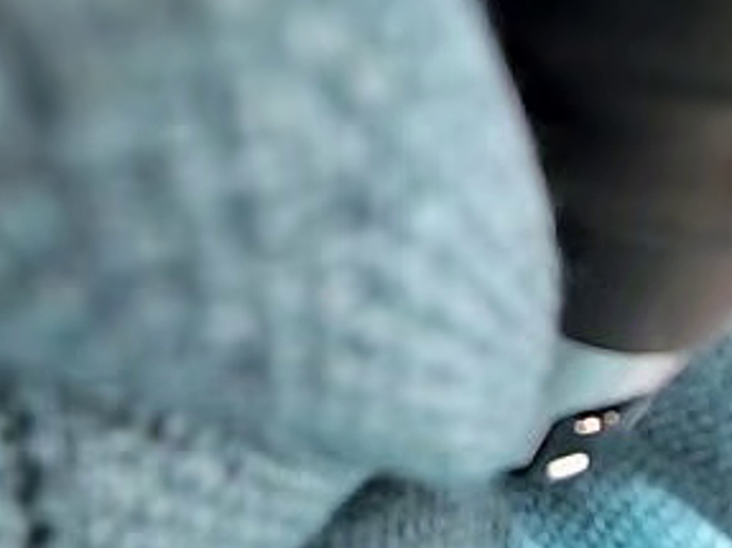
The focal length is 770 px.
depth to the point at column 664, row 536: 3.4 inches.
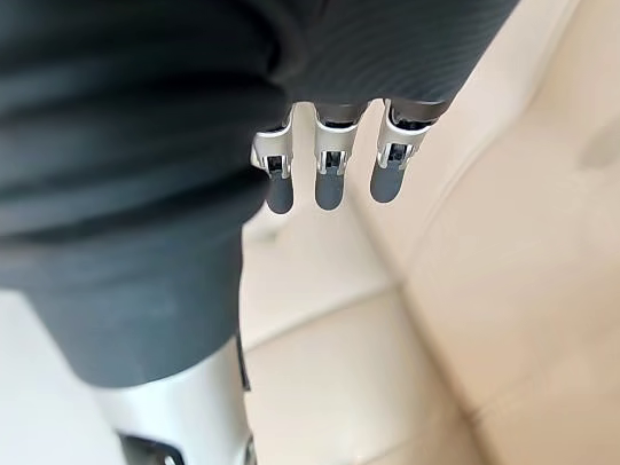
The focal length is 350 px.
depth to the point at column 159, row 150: 1.6 inches.
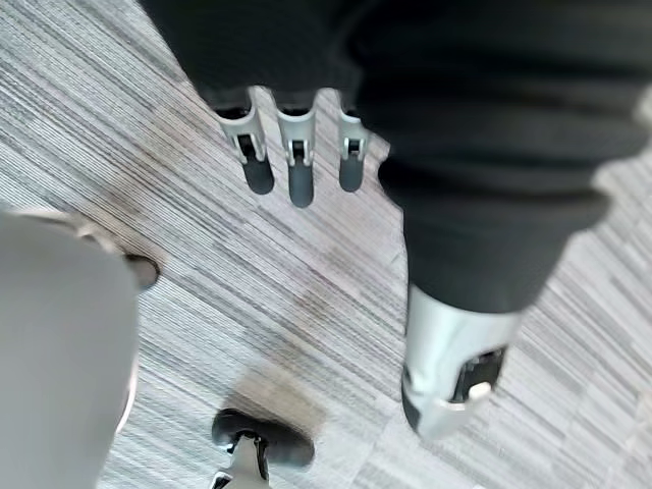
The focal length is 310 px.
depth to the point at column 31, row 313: 6.2 inches.
